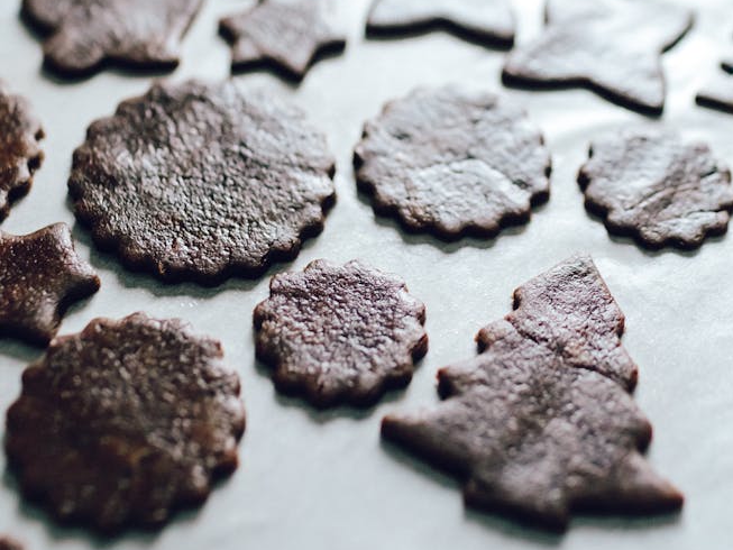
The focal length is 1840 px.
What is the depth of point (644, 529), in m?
0.335
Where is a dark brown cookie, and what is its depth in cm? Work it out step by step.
Position in the image: (544, 412)
Endpoints: (529, 523), (565, 263)
Size in the image = √((565 − 529)² + (523 − 263)²) = 262 px
Physical size ≈ 4.9 cm
Distance = focal length × physical size ÷ size in the image = 1840 × 4.9 ÷ 262 = 34.4 cm
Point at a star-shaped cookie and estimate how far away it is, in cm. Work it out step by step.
Position in the image: (601, 48)
Endpoints: (507, 56), (685, 33)
Size in the image = √((685 − 507)² + (56 − 33)²) = 179 px
Physical size ≈ 4.1 cm
Distance = focal length × physical size ÷ size in the image = 1840 × 4.1 ÷ 179 = 42.1 cm
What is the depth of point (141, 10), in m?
0.425
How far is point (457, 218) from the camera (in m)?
0.381
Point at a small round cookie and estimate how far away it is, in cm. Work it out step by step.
Position in the image: (202, 180)
Endpoints: (69, 184), (331, 177)
Size in the image = √((331 − 69)² + (184 − 177)²) = 262 px
Physical size ≈ 5.5 cm
Distance = focal length × physical size ÷ size in the image = 1840 × 5.5 ÷ 262 = 38.6 cm
